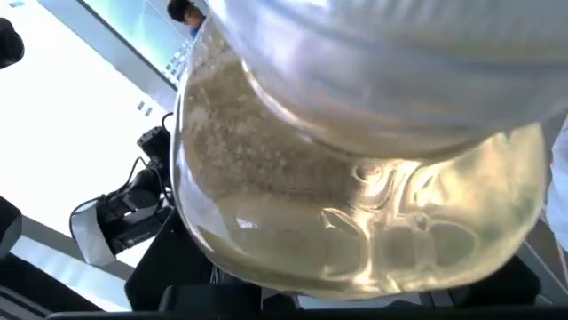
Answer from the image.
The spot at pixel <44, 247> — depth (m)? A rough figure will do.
That's 1.46 m.
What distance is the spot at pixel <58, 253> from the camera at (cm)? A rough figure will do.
The camera is 148 cm from the spot at pixel <58, 253>.
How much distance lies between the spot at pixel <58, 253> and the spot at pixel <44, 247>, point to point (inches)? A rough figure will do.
I'd say 3 in.
